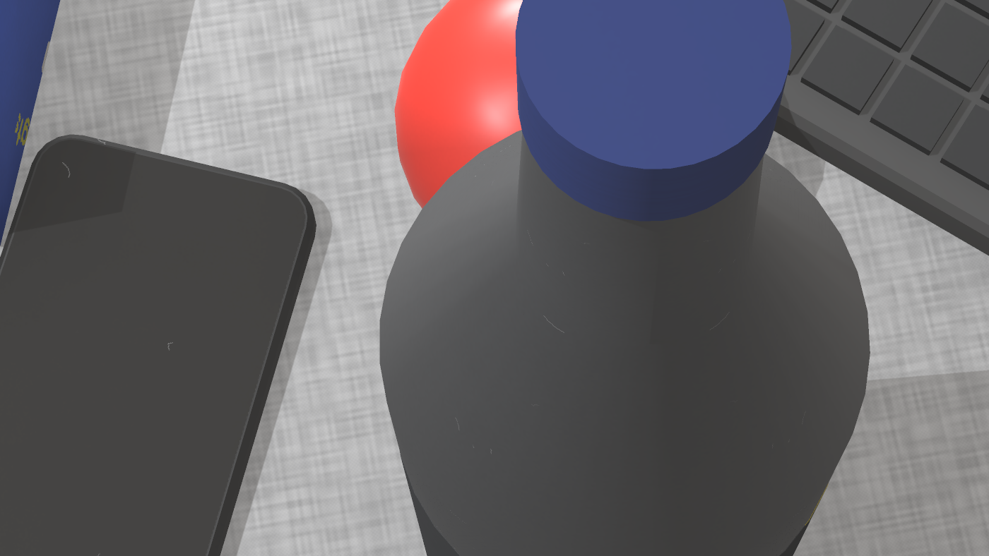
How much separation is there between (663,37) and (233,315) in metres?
0.311

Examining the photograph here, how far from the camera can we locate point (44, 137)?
0.580 m

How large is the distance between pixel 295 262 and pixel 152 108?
5.7 centimetres

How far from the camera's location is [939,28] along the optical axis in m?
0.564

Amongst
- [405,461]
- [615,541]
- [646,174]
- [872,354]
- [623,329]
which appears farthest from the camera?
[872,354]

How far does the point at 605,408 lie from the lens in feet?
1.065

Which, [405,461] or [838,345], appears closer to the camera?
[838,345]

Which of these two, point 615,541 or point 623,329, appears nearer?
point 623,329

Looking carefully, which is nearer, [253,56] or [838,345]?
[838,345]

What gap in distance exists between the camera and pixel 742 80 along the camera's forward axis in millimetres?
256

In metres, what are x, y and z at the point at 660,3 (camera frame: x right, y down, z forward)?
(0.018, -0.030, 0.259)

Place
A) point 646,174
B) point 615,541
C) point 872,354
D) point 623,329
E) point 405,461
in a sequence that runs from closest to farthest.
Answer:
point 646,174, point 623,329, point 615,541, point 405,461, point 872,354

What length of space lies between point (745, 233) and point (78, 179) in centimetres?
30.1

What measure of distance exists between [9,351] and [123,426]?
0.108 feet

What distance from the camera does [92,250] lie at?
0.562 metres

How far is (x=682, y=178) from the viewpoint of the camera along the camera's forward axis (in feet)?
0.842

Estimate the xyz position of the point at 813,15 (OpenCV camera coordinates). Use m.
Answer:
(0.076, -0.063, 0.566)

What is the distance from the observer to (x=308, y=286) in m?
0.566

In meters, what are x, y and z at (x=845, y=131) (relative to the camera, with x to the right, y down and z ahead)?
(0.083, -0.035, 0.560)

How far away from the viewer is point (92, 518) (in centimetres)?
54.2

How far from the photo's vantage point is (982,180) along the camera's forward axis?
552 millimetres

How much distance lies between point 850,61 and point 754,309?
252 millimetres

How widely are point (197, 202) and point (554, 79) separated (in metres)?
0.318
